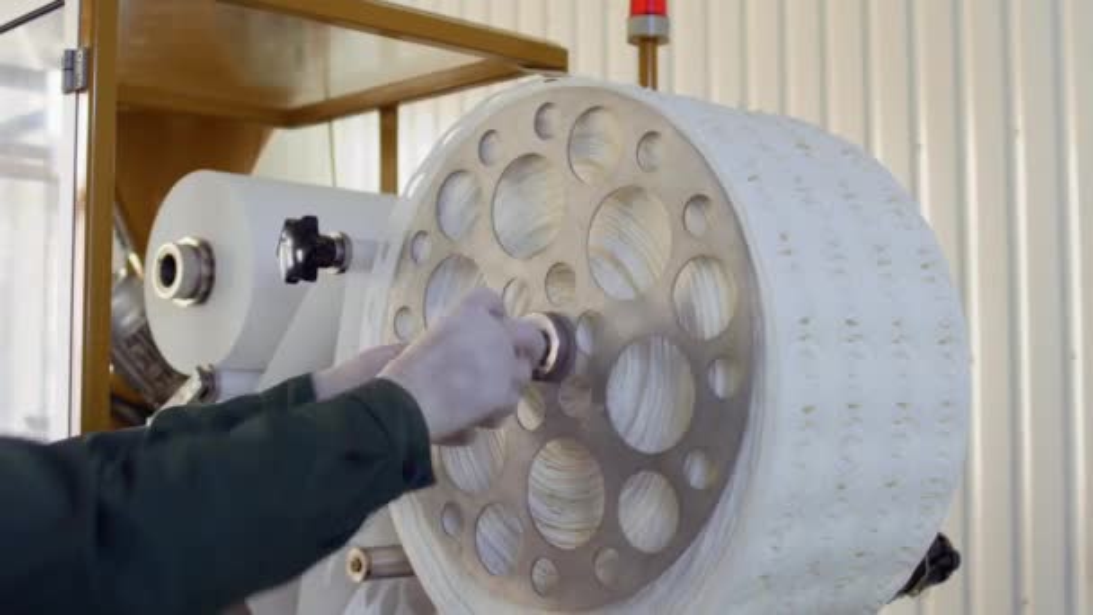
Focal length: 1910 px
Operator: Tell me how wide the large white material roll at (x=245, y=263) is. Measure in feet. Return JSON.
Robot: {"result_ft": 0.9}
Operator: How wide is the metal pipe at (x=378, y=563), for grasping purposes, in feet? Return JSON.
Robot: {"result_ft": 0.1}
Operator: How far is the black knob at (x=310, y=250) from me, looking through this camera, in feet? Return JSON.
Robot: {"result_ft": 7.2}
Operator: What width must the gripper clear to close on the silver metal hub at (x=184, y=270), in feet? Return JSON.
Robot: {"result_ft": 0.3}
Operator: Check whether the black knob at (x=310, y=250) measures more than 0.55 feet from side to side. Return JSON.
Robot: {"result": false}
